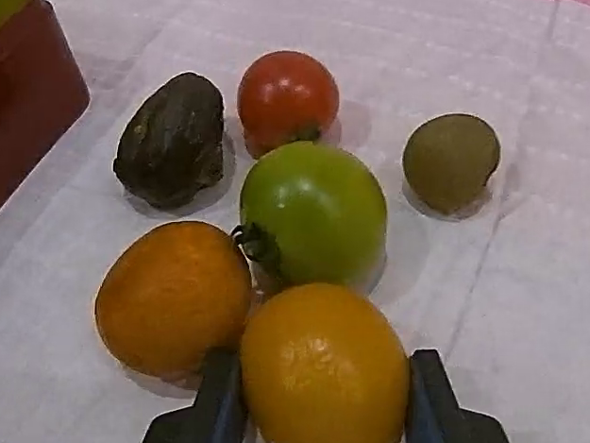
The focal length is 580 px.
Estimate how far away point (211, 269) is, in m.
0.12
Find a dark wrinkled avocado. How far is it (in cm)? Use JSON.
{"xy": [167, 160], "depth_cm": 15.4}
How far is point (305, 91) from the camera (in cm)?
16.3
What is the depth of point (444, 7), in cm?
22.2
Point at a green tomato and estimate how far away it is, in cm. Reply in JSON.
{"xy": [309, 202], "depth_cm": 12.6}
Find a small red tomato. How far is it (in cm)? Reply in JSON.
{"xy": [288, 95], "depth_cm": 16.3}
